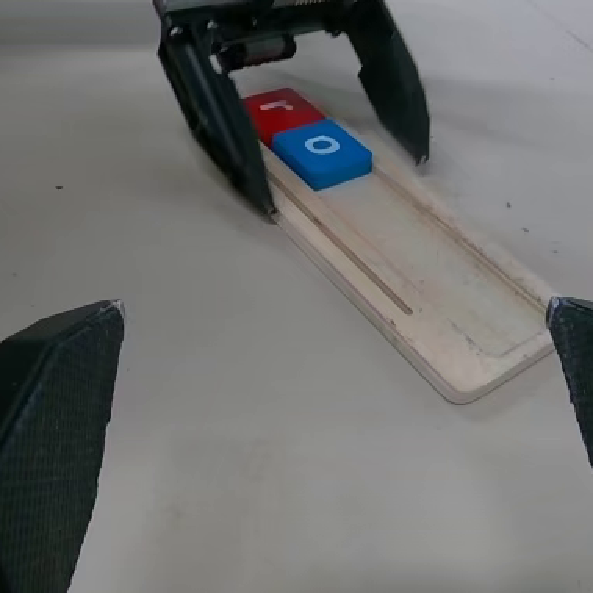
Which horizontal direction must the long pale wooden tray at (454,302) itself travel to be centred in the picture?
Left.

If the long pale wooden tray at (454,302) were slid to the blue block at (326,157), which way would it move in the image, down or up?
Up.

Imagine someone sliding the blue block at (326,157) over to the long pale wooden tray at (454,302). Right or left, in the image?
Right.

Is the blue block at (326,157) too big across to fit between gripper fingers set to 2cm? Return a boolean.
True

